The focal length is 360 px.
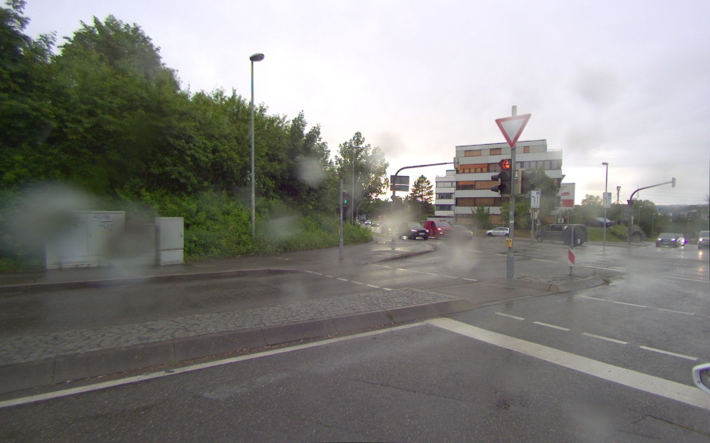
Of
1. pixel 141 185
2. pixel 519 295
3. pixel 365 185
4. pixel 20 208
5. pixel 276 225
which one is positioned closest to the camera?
pixel 519 295

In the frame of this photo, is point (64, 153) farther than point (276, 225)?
No

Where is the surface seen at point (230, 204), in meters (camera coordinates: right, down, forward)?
(-6.16, -0.92, 17.67)

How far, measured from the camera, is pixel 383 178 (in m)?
47.8

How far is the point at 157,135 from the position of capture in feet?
45.4

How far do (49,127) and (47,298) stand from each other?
597 cm

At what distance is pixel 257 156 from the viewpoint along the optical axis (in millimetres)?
18884

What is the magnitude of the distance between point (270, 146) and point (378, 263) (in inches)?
471

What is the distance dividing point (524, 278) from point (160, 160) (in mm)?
13470

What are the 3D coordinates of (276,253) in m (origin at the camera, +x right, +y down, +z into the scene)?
(-3.68, 1.27, 16.48)

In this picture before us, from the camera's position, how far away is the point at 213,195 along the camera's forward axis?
17811 mm

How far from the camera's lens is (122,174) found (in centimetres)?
1416

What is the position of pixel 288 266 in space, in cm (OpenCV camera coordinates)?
(-222, 130, 1167)

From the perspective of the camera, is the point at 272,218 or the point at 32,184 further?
the point at 272,218

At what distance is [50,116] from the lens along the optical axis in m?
11.8

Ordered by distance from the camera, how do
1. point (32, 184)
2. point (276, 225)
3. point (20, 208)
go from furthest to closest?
point (276, 225), point (32, 184), point (20, 208)

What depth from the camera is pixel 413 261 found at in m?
14.4

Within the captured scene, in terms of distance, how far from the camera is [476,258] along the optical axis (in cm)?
1597

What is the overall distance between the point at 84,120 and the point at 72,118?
2.97 feet

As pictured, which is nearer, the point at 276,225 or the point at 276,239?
the point at 276,239

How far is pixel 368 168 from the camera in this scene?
50095mm

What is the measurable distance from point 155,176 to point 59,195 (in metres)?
4.02

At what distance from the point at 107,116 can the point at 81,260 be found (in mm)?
5261
